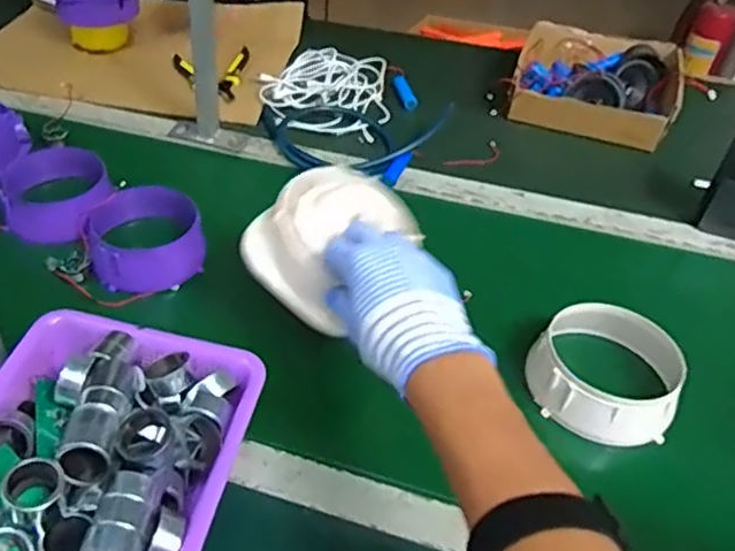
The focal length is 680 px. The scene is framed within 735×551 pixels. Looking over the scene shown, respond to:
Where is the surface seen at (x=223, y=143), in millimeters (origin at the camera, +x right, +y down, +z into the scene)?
(-191, -176, 874)

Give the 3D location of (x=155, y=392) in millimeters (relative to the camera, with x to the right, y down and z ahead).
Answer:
(-165, 92, 517)

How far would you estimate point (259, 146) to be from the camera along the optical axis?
0.882m

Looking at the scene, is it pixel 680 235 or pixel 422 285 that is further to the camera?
pixel 680 235

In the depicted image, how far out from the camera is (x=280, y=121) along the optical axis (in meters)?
0.912

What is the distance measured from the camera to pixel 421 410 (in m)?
0.409

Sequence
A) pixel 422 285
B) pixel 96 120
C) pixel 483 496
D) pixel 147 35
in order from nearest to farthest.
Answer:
pixel 483 496 < pixel 422 285 < pixel 96 120 < pixel 147 35

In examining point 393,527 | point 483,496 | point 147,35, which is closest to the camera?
point 483,496

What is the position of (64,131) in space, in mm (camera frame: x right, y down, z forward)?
(-394, -187, 835)

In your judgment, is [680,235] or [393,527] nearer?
[393,527]

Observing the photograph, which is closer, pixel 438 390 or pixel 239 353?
pixel 438 390

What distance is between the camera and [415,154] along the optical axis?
2.845 feet

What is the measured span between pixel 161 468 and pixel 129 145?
1.763 feet

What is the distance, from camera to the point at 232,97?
0.925 metres

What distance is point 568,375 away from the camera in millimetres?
605

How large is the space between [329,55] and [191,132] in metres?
0.282

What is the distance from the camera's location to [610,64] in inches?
41.18

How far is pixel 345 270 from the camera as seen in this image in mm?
484

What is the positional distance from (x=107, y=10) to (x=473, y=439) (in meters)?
0.883

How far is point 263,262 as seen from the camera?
0.564 meters

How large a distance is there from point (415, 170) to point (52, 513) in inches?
22.88

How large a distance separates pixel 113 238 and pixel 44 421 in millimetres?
292

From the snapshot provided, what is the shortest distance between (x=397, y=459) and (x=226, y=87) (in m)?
0.560
